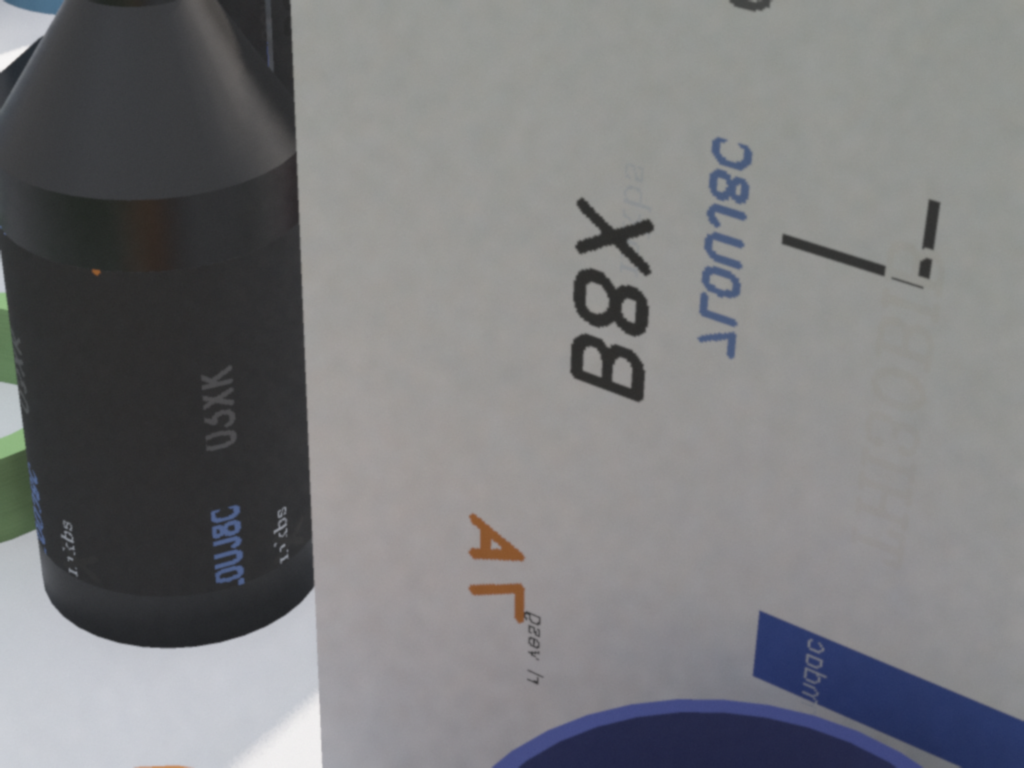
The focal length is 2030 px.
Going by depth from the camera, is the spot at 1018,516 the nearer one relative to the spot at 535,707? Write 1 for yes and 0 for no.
1

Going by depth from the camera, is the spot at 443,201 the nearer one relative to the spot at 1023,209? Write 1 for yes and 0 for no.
0

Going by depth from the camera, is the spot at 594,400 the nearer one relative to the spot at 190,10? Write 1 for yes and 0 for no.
1

